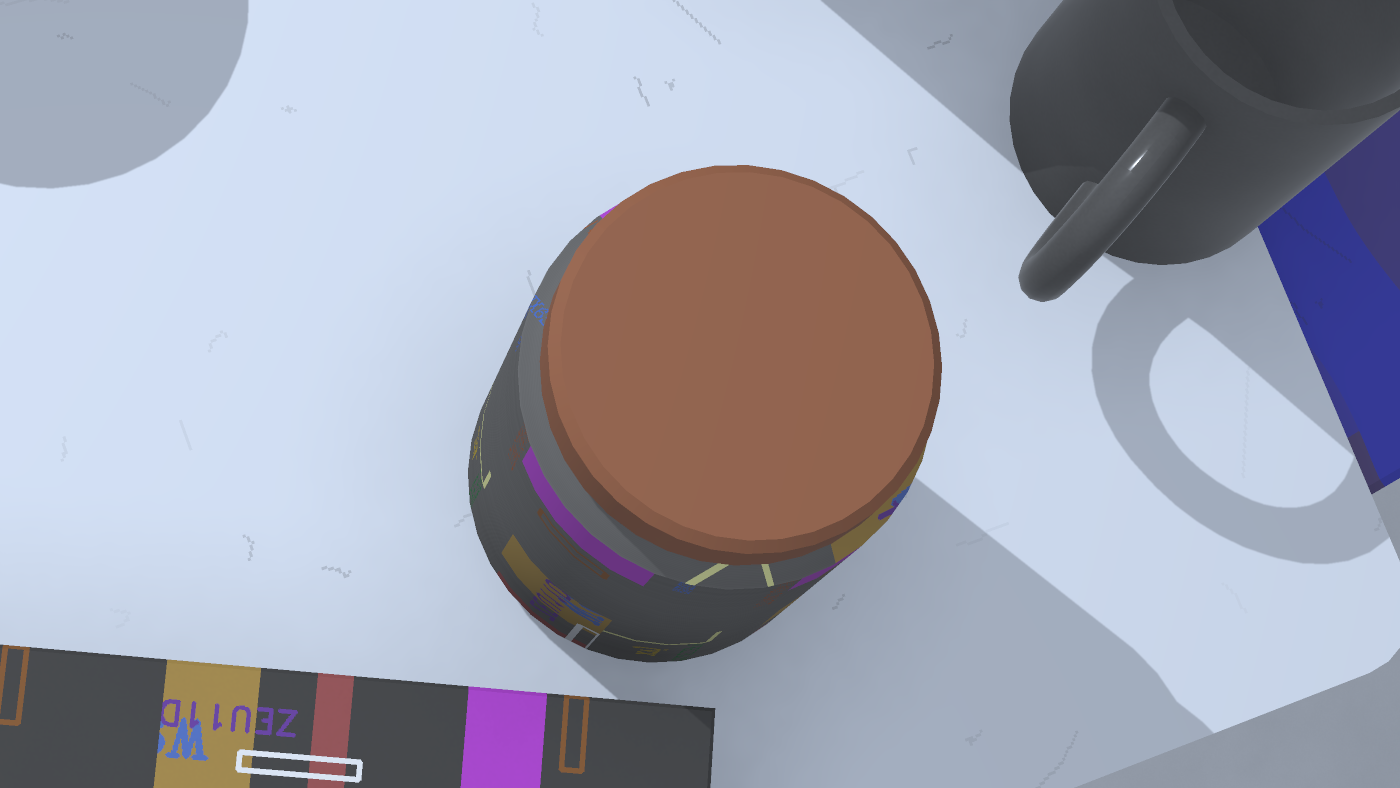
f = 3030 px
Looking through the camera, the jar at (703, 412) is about 53.2 centimeters away.
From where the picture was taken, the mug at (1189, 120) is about 59.3 centimeters away.
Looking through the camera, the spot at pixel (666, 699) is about 63.4 centimeters away.
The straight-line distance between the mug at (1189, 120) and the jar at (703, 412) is 12.7 centimeters.
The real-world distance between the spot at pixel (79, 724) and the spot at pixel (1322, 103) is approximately 29.7 centimeters.
